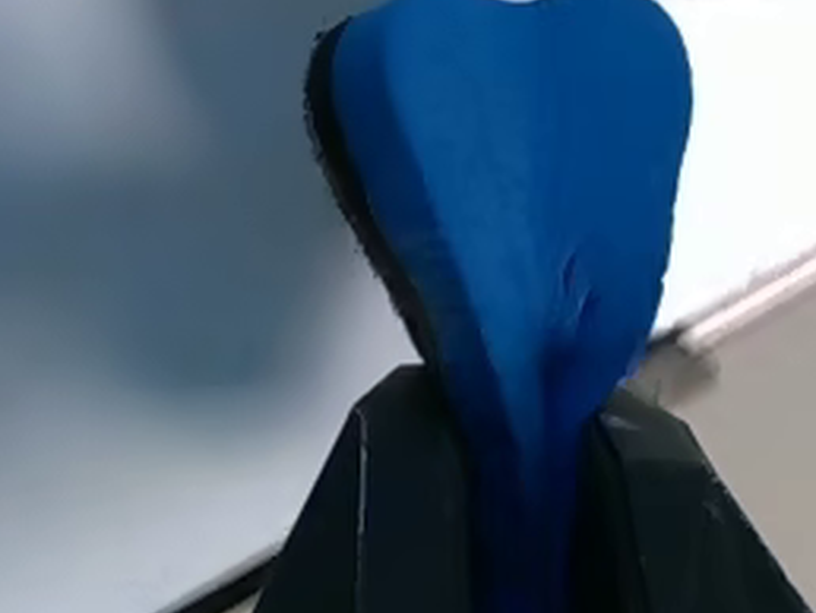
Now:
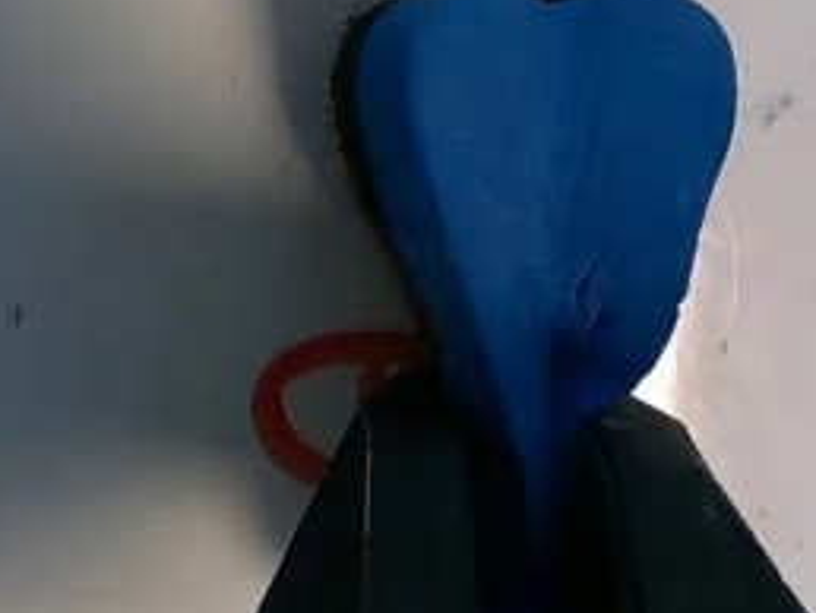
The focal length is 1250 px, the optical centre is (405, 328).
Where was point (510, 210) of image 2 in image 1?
moved
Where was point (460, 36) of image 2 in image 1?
moved
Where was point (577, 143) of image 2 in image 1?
moved
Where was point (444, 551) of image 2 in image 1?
on the gripper
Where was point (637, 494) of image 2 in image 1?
on the gripper
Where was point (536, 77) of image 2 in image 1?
moved
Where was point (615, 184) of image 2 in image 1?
moved
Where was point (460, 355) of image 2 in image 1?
on the gripper
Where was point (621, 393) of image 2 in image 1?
on the gripper
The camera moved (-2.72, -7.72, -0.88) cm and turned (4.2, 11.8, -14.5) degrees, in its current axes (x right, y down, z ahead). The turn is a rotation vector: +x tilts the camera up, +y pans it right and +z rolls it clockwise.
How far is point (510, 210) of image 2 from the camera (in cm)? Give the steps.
Same point in image 1: it moved, so can't triangulate
Estimated depth ≈ 10.4 cm
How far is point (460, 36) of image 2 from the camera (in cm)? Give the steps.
Same point in image 1: it moved, so can't triangulate
Estimated depth ≈ 10.1 cm
